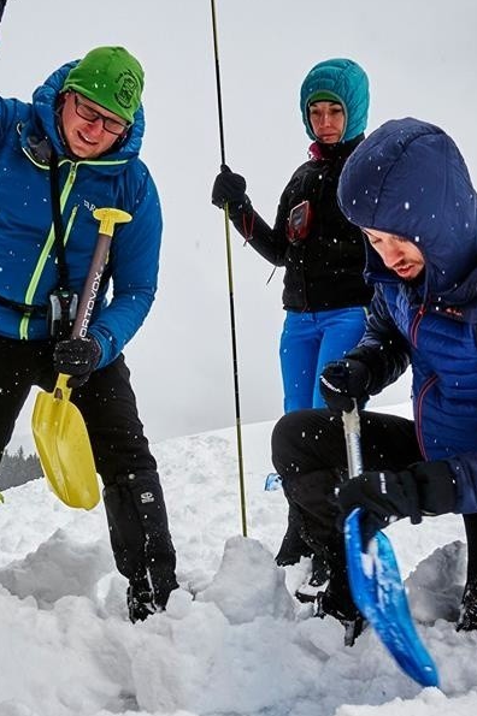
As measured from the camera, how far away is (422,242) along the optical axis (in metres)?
2.30

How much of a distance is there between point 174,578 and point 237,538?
48 cm

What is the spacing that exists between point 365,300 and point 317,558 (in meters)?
1.39

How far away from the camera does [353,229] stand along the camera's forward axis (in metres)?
3.56

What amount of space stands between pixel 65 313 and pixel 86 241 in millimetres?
372

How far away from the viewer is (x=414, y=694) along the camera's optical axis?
6.55 ft

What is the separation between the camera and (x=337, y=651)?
2179 millimetres

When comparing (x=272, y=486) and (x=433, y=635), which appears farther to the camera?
(x=272, y=486)

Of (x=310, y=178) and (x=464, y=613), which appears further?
(x=310, y=178)

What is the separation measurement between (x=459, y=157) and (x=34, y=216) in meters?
1.77

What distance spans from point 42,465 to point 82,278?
2.91ft

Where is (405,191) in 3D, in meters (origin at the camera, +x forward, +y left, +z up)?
(2.22, -0.55, 0.54)

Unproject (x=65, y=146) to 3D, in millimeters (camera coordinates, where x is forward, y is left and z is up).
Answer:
(2940, 774, 942)

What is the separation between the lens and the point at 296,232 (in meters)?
3.73

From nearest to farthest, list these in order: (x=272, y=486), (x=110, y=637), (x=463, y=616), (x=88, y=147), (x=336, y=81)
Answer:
(x=110, y=637) → (x=463, y=616) → (x=88, y=147) → (x=336, y=81) → (x=272, y=486)

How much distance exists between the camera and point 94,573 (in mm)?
3002

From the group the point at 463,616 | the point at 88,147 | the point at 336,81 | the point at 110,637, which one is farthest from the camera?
the point at 336,81

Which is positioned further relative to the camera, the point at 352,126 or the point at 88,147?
the point at 352,126

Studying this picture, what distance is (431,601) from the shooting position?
267 centimetres

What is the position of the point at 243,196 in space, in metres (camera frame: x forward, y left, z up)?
(4.26, -0.03, 1.03)

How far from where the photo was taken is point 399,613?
7.00 ft

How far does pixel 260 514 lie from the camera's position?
621 cm

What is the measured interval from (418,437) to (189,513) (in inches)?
142
